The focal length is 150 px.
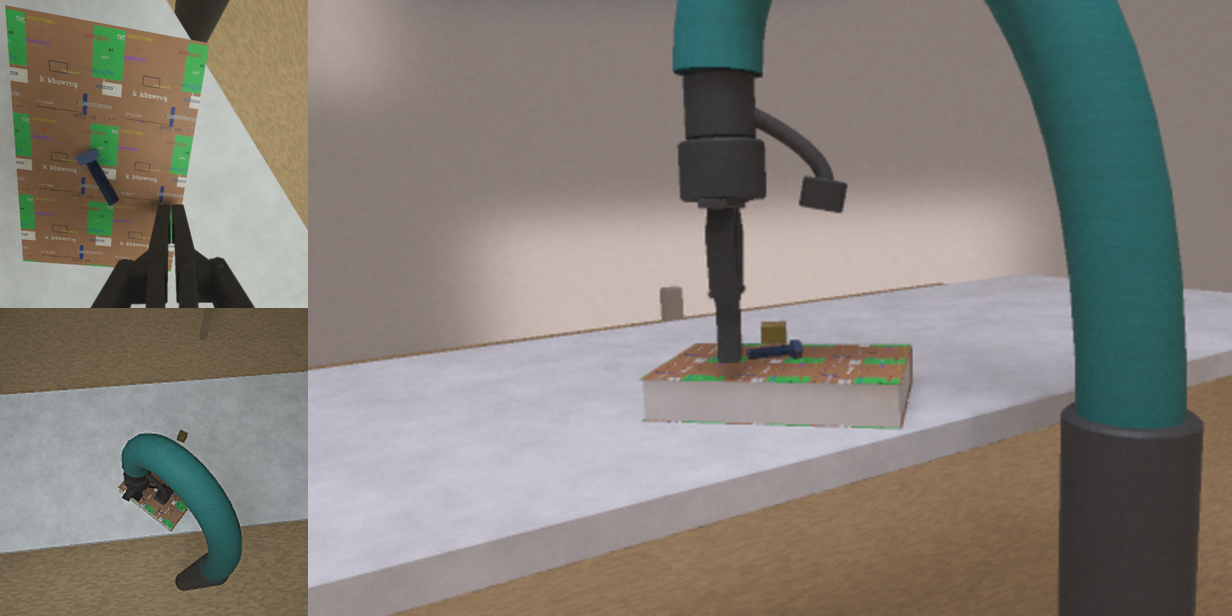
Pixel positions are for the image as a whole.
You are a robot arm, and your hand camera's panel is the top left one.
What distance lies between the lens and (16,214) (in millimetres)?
195

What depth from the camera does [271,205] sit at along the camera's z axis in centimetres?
16.9

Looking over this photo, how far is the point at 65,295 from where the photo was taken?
218 mm

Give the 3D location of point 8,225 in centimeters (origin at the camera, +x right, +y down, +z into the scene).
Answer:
(-16.5, 8.3, 20.0)

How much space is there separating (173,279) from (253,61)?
1.04 m

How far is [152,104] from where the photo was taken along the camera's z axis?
0.12 metres

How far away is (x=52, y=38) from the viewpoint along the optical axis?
0.12 m

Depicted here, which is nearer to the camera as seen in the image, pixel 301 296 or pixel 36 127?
pixel 36 127

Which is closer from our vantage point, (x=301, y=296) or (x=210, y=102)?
(x=210, y=102)

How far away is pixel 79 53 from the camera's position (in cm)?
11.9

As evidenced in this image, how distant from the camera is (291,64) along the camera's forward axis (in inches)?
29.76

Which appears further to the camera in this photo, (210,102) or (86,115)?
(210,102)

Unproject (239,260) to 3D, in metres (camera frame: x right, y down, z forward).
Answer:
(0.115, 0.141, 0.188)

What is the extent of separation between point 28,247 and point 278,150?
1.15 meters

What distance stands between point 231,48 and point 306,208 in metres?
1.16

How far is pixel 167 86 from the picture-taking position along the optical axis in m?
0.12

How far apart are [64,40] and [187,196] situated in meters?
0.18
